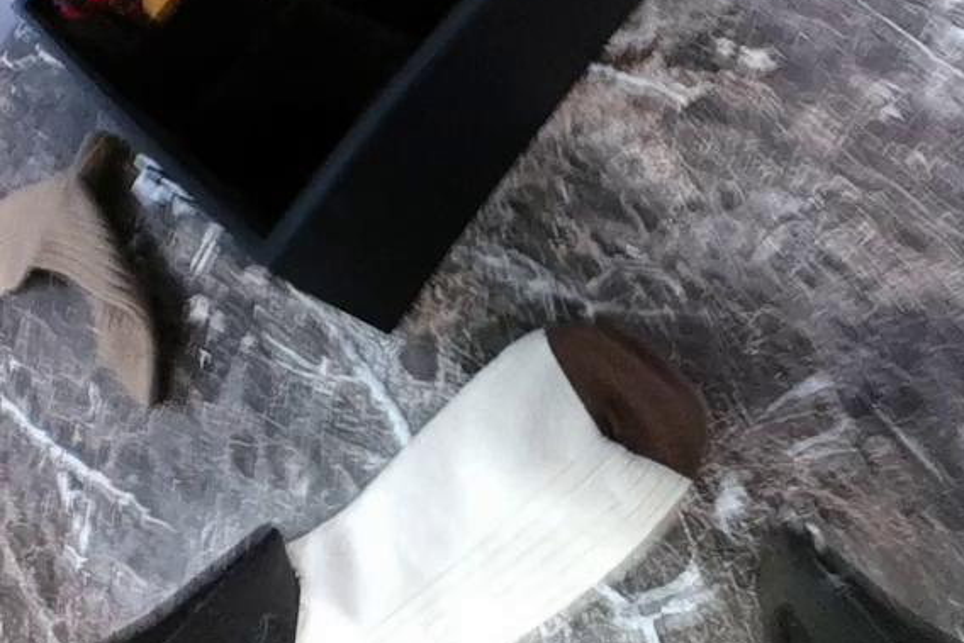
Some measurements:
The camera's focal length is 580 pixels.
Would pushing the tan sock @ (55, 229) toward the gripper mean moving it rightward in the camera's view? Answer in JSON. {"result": "yes"}
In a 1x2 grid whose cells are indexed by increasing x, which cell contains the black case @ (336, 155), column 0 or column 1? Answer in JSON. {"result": "column 0"}
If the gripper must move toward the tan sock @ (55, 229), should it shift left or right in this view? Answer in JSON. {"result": "left"}
